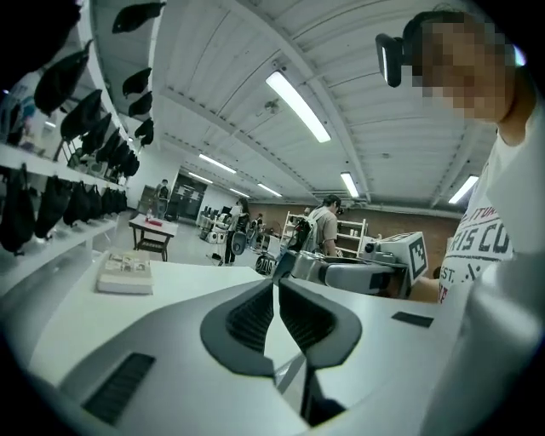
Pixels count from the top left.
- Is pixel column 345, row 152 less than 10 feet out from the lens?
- yes
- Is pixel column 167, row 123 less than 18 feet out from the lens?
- yes
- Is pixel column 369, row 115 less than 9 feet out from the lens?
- yes
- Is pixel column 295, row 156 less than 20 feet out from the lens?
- yes
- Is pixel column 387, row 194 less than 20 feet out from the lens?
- yes
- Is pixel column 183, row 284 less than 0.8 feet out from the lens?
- no
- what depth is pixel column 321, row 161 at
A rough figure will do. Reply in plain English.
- 9 feet from the camera.
